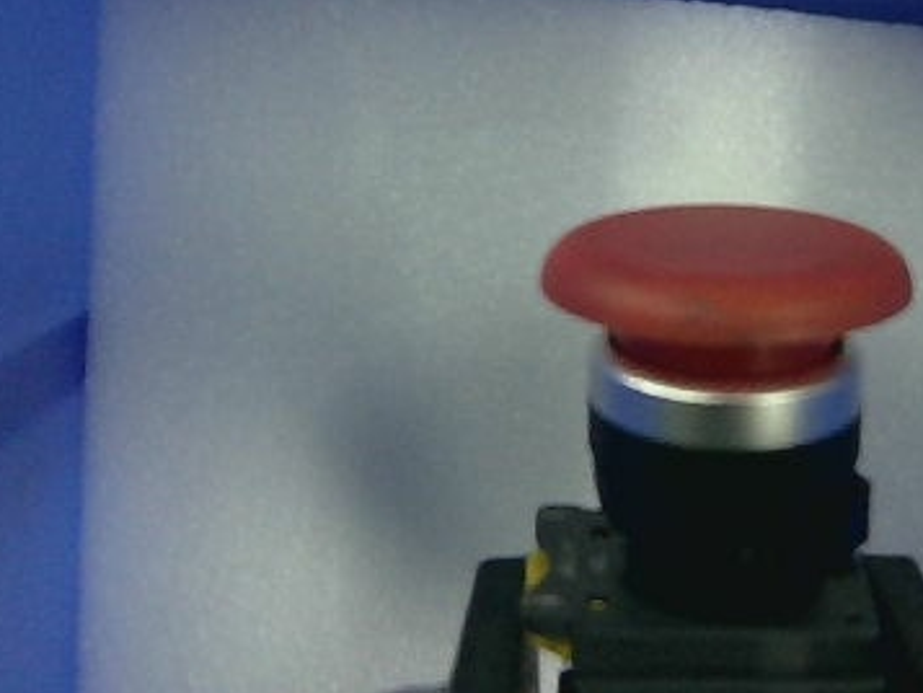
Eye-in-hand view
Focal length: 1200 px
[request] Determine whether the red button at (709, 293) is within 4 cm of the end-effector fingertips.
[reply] nope
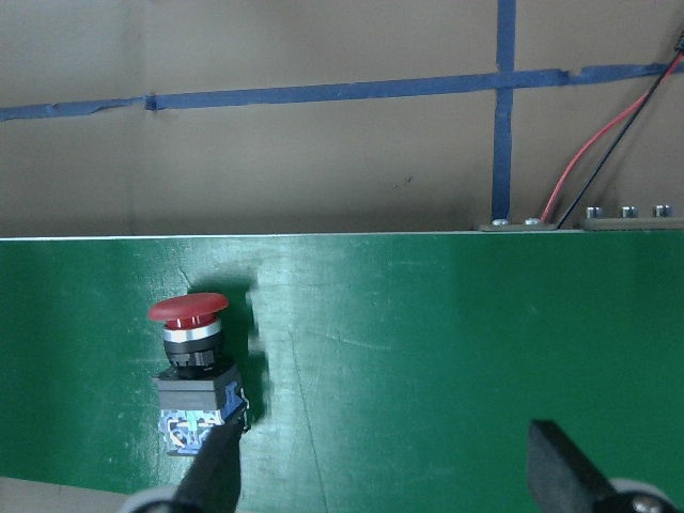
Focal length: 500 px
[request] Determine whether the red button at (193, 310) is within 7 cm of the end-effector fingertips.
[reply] nope
